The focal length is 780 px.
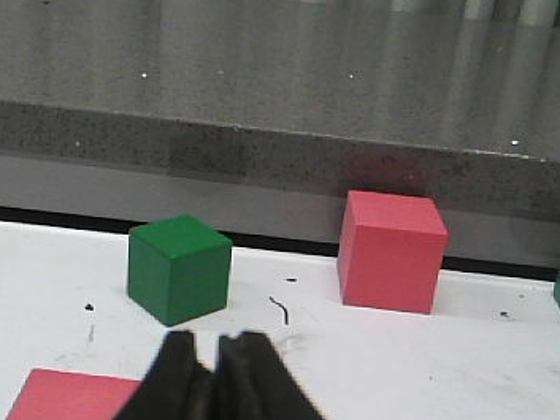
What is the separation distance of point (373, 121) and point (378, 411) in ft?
0.820

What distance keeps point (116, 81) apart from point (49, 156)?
0.094 m

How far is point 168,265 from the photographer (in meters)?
0.459

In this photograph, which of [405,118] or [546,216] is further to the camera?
[405,118]

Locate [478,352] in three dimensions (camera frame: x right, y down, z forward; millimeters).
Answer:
(123, 89, 496)

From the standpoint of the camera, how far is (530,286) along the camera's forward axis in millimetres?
589

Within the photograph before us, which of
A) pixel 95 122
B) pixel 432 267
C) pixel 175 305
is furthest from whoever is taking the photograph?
pixel 95 122

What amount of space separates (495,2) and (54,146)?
785mm

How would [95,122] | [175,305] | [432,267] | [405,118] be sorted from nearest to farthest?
[175,305], [432,267], [95,122], [405,118]

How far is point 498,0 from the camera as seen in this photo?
3.738 ft

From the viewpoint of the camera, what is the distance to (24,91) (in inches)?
22.54

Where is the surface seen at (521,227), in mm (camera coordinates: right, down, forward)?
(175, 13, 585)

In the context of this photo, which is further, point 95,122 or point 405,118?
point 405,118

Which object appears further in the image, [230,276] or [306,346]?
[230,276]

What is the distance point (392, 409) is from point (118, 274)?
207mm

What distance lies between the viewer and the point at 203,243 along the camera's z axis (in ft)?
1.564

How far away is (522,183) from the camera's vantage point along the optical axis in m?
0.569

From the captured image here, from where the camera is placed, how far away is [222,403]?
0.360 ft

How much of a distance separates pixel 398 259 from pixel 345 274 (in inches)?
1.59

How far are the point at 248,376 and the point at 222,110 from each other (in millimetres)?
492

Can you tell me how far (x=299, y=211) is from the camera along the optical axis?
0.583m

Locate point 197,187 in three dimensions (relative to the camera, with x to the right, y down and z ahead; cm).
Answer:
(-6.2, -1.7, 57.7)

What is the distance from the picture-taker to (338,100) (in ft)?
2.129
